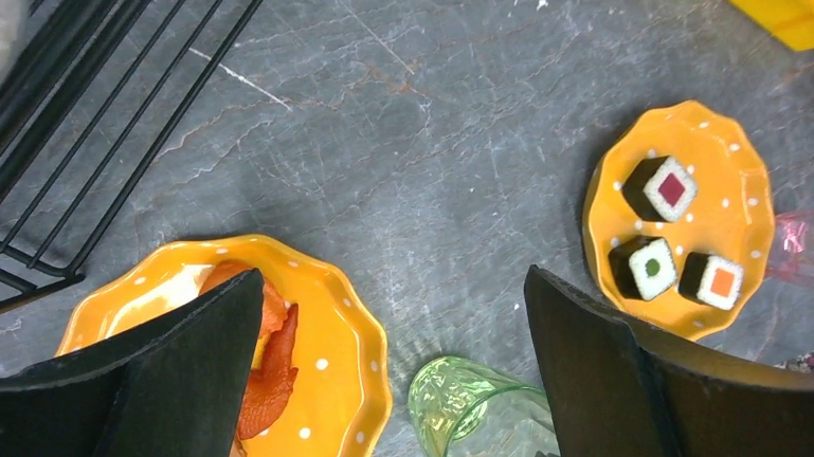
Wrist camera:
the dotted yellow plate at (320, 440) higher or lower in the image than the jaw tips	Lower.
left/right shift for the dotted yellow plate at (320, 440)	5.1 centimeters left.
